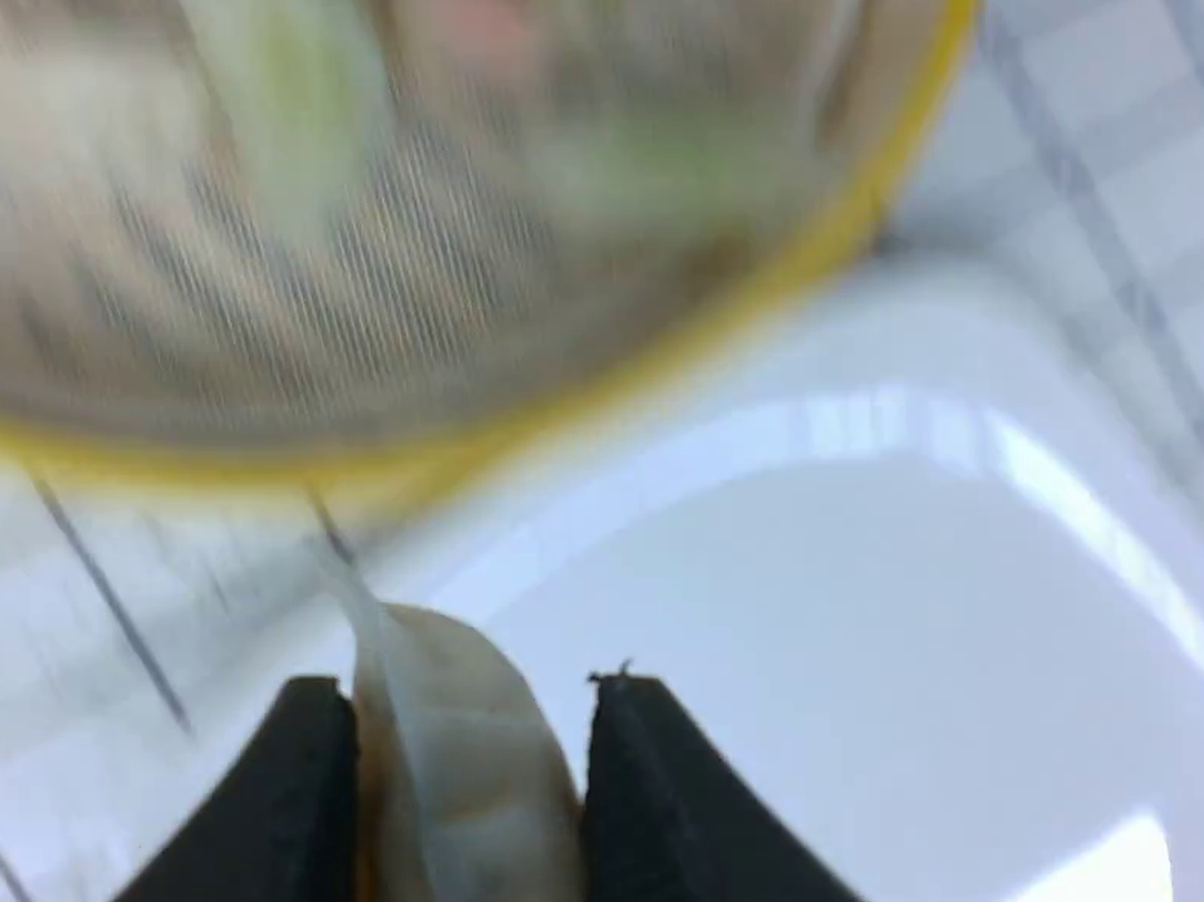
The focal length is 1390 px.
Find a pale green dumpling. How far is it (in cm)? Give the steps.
Pixel: (283, 36)
Endpoints: (222, 115), (384, 52)
Size in pixels = √((384 − 222)² + (115 − 52)²) = 174 px
True size ≈ 3.1 cm
Depth = focal length × true size / size in pixels = 1390 × 3.1 / 174 = 24.8 cm
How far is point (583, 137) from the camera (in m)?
0.260
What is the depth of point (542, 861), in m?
0.102
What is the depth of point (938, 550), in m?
0.307
